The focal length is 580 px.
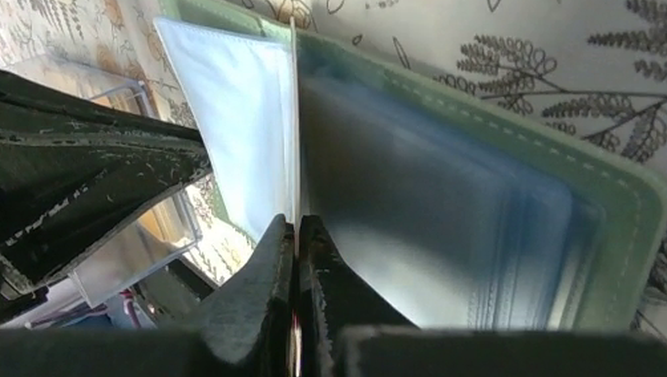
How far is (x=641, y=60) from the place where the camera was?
84 mm

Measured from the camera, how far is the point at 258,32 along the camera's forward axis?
158mm

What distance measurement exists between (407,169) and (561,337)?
0.306 ft

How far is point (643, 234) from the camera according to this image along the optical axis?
9.4cm

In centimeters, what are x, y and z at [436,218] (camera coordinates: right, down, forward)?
(2.2, 0.6, 12.7)

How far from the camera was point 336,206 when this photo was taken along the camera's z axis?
6.20 inches

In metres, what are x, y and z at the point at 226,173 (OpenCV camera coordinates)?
(-0.038, -0.005, 0.200)

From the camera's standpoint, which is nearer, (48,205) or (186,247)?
(48,205)

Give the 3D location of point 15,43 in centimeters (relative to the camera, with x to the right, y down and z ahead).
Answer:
(-28.6, -13.0, 49.2)

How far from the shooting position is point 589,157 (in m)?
0.096

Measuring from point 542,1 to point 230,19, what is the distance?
0.330 ft

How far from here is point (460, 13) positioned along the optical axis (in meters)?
0.104

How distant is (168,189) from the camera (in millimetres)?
213

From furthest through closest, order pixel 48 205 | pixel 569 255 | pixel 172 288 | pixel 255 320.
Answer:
1. pixel 172 288
2. pixel 48 205
3. pixel 569 255
4. pixel 255 320

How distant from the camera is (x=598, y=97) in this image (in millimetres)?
92

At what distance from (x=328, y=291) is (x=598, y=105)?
0.170 feet

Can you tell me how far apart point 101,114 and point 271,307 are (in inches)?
5.46

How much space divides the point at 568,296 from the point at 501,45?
48mm

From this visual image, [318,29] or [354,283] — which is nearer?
[354,283]

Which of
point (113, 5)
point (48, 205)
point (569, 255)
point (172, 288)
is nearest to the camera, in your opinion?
point (569, 255)

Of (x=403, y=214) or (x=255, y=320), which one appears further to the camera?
(x=403, y=214)

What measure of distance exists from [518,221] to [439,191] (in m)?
0.019

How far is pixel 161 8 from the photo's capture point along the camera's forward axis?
0.655 feet
